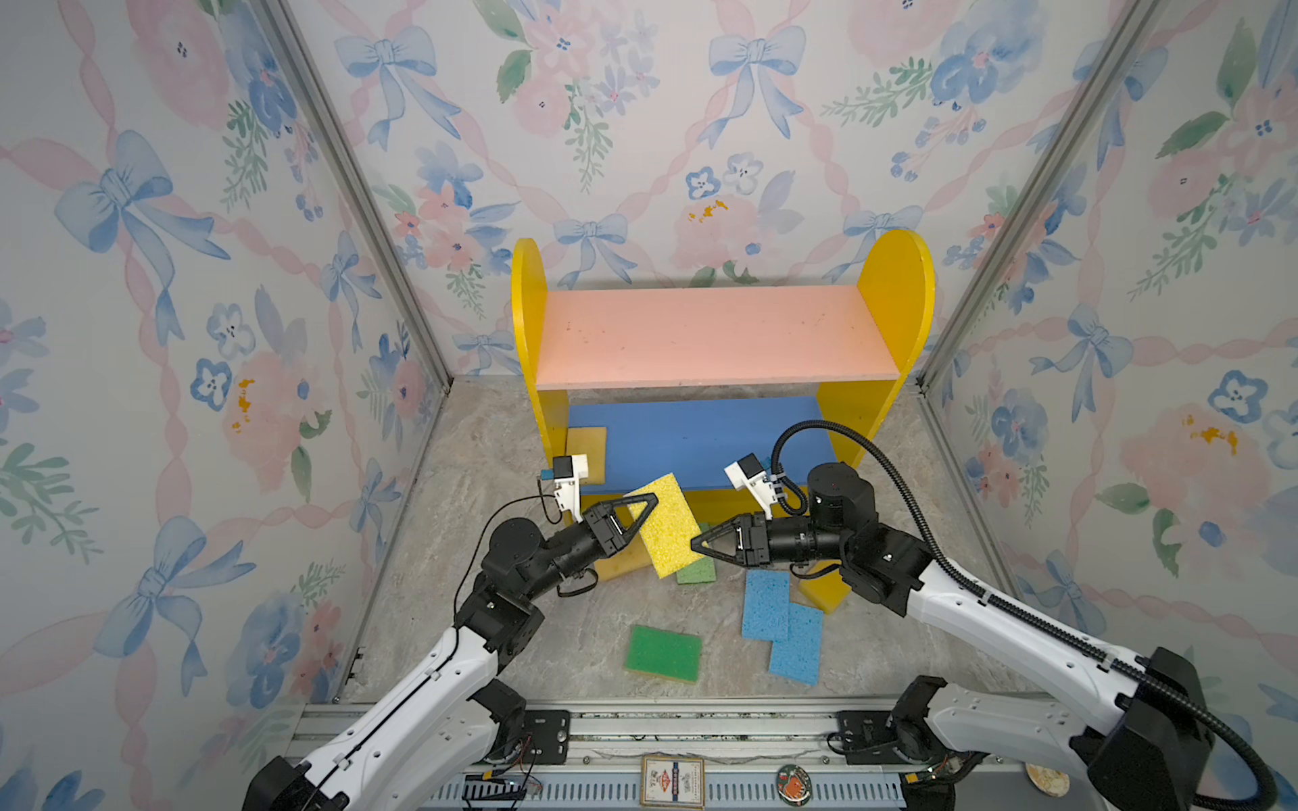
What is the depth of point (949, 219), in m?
0.95
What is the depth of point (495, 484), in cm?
104.4
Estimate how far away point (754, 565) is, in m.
0.61
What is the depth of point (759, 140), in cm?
85.9
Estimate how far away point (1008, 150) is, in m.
0.86
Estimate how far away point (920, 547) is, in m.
0.56
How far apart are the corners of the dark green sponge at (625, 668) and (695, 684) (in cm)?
11.4
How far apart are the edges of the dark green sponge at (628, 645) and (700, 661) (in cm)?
11.9
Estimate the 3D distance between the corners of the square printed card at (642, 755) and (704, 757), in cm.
8.8
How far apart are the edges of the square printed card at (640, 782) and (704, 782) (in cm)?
9.0
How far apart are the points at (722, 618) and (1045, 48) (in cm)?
101.7
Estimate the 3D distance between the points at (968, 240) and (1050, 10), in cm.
35.3
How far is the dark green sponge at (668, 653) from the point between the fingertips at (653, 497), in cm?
30.1
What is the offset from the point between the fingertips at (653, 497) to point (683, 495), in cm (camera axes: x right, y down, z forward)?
4.0, -0.4, -0.4
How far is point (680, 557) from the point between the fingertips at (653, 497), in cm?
8.8
